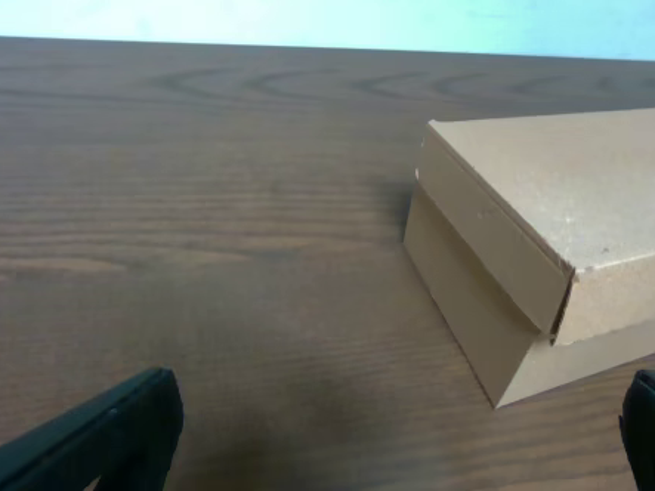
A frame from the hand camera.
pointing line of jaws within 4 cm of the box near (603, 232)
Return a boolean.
false
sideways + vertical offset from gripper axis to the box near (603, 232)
8.9 cm right; 2.1 cm down
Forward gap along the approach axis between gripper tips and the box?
11.3 cm
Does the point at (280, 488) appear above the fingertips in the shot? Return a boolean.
false
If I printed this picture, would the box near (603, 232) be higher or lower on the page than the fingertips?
higher
